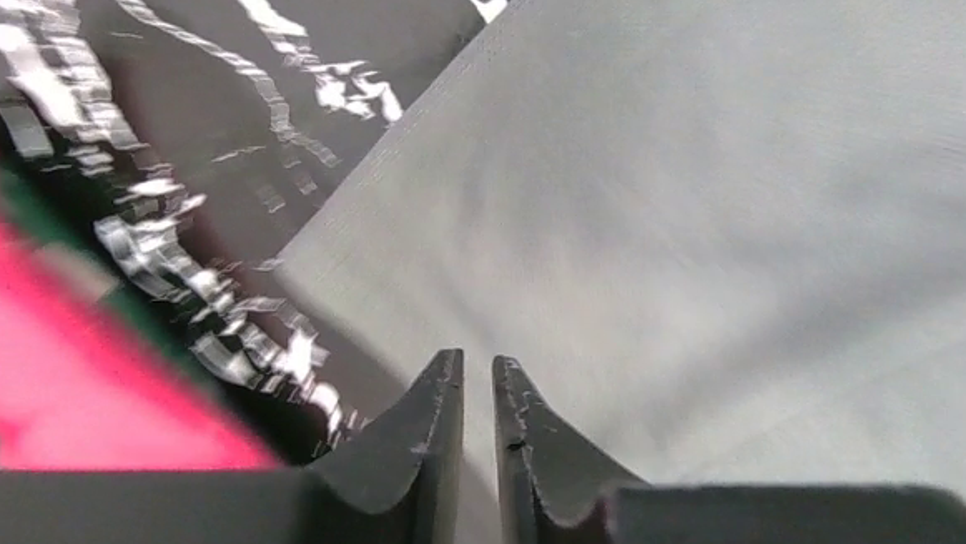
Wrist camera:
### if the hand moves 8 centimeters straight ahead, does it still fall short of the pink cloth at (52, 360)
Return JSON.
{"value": false}

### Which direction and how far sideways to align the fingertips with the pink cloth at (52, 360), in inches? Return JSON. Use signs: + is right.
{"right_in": -5.8}

